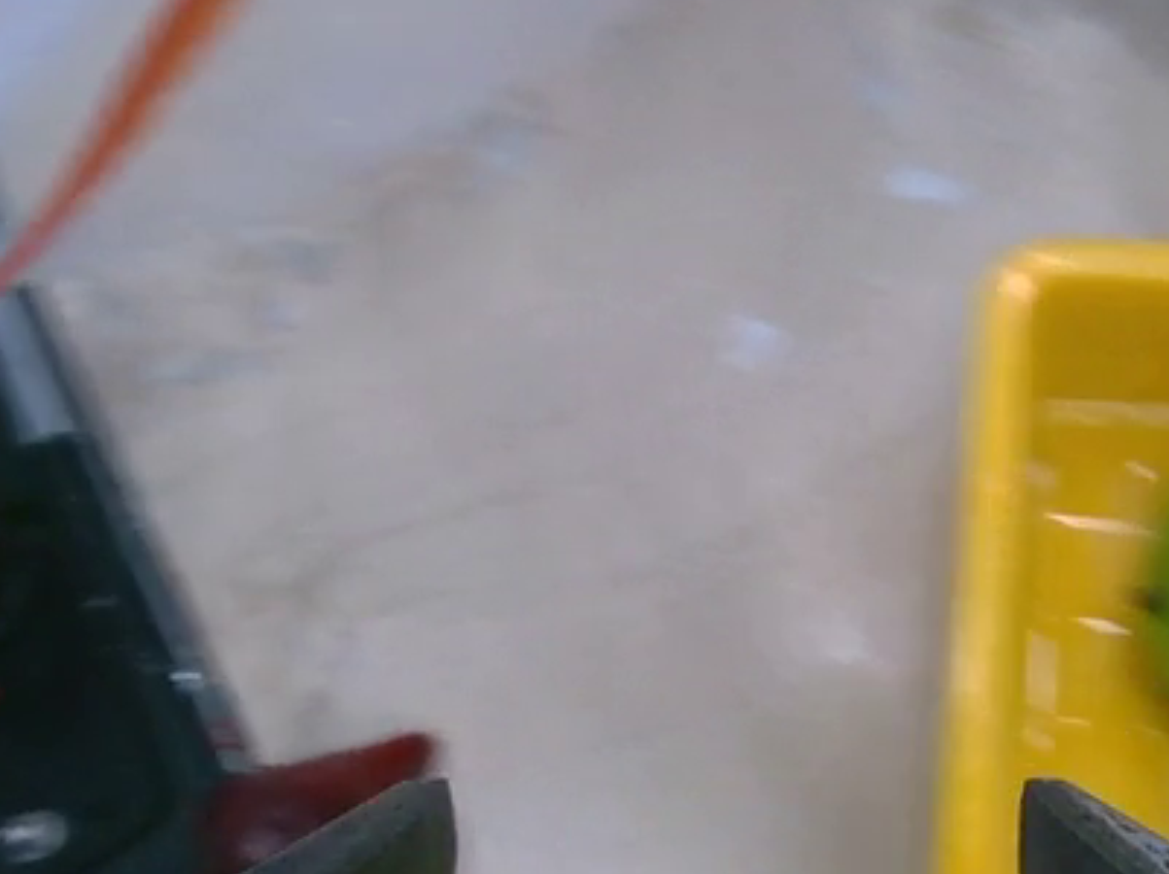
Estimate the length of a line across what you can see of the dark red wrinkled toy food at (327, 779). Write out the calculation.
Physical size ≈ 6.2 cm
Edge pixels: (202, 842), (416, 735)
Apparent size = sqrt((416 - 202)^2 + (842 - 735)^2) = 239 px
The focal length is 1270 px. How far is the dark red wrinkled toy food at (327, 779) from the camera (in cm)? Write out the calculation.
Depth = focal length * physical size / apparent size = 1270 * 6.2 / 239 = 32.9 cm
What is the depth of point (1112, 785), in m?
0.309
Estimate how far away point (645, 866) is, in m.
0.324
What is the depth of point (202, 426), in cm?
39.0
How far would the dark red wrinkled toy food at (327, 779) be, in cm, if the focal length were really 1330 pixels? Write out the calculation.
Depth = focal length * physical size / apparent size = 1330 * 6.2 / 239 = 34.5 cm
